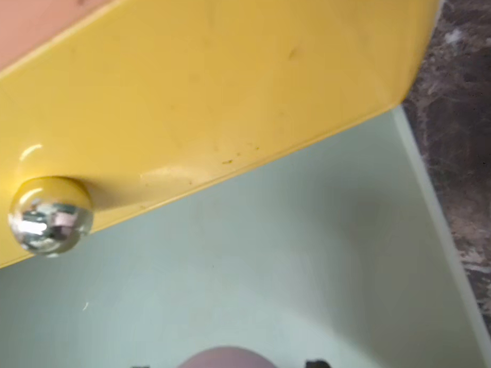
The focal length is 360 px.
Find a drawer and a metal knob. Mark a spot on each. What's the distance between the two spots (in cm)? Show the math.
Drawer: pixel (301, 262), depth ≈ 19.3 cm
Metal knob: pixel (50, 209), depth ≈ 9.9 cm
Difference across the image ≈ 9.8 cm
Depth difference = 19.3 − 9.9 = 9.4 cm
Straight-line distance = √(difference across the image² + depth difference²) = √(9.8² + 9.4²) = 13.6 cm
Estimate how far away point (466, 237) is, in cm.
18.2
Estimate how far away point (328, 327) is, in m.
0.183
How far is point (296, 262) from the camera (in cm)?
19.4
